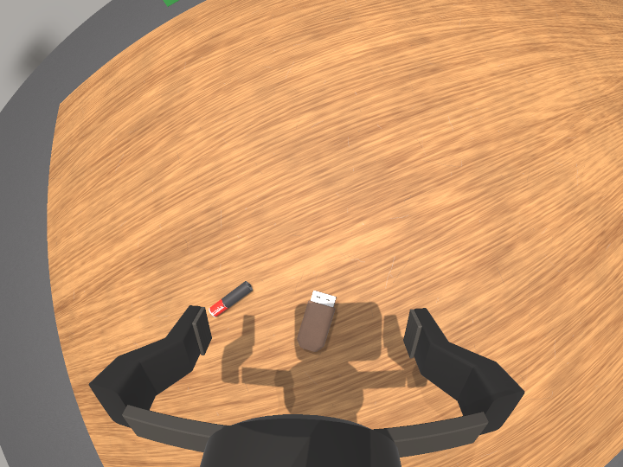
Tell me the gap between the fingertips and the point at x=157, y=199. 239 millimeters
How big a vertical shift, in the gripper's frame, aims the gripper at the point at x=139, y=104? up 150 millimeters
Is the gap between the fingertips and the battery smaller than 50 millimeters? no
